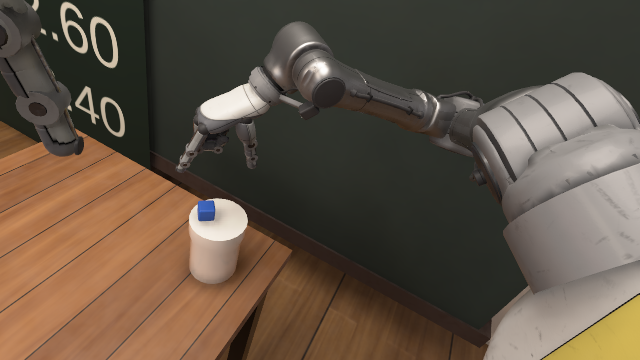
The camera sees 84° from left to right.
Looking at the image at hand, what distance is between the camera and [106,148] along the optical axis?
3.176 ft

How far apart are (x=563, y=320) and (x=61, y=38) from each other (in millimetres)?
1870

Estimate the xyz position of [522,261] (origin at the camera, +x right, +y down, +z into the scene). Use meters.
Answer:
(0.151, 0.061, 0.267)

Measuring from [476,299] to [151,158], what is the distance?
151.4 cm

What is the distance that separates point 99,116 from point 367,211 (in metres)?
1.290

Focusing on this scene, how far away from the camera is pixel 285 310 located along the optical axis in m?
1.627

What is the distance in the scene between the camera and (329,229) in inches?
57.23

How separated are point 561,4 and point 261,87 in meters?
0.728

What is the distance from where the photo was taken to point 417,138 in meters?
1.101

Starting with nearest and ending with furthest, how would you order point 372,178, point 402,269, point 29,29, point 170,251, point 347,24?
point 29,29
point 170,251
point 347,24
point 372,178
point 402,269

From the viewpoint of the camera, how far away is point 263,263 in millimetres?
826

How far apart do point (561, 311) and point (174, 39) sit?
138.2cm

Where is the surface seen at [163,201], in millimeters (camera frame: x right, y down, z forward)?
(-386, 53, 884)

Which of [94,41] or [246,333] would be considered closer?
[246,333]

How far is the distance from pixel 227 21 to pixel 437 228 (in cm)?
98.5

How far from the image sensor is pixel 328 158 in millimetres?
1277

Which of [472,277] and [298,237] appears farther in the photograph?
[298,237]

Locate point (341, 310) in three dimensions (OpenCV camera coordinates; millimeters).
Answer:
(102, 620, 1703)

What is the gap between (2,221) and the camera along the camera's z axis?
73.5cm

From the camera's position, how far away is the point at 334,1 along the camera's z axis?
0.997 m

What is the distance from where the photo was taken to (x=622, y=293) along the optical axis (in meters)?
0.218

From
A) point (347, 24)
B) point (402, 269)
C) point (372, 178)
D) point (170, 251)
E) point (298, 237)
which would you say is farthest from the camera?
point (298, 237)

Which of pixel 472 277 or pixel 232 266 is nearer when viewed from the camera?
pixel 232 266
